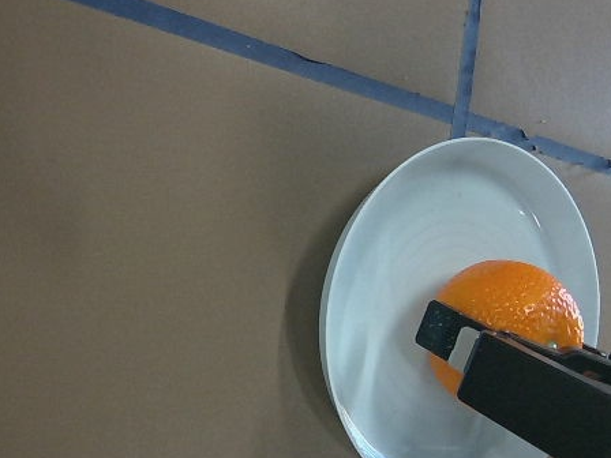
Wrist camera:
quick check: the point at (231, 301) or the point at (596, 300) closer to cam?
the point at (231, 301)

Next, the distance between the point at (203, 192) and the point at (415, 221). In cm, please.
11.4 centimetres

For the log: distance between the point at (231, 301) and the point at (160, 41)? In cm, please.
11.5 centimetres

Camera distance of the point at (203, 192)? In cm, please.
27.2 centimetres

Do you think the point at (231, 162) or the point at (415, 221) is closer to the camera?
the point at (231, 162)

The point at (596, 300) to the point at (231, 162), how far? In cm, please.
23.6 centimetres

